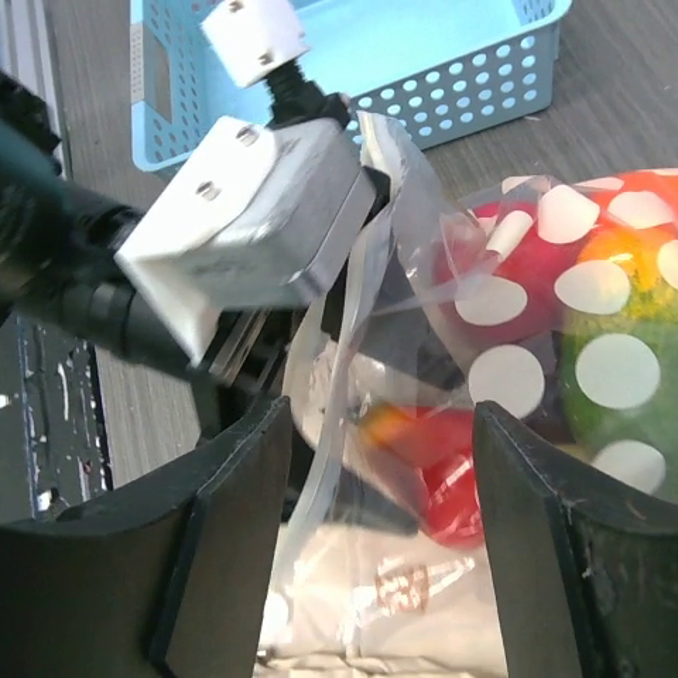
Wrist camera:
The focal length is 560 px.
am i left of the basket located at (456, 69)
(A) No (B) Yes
B
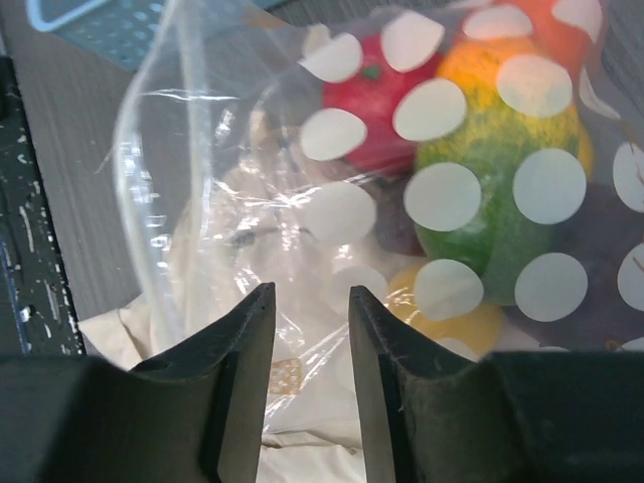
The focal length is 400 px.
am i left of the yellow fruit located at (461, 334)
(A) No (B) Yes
B
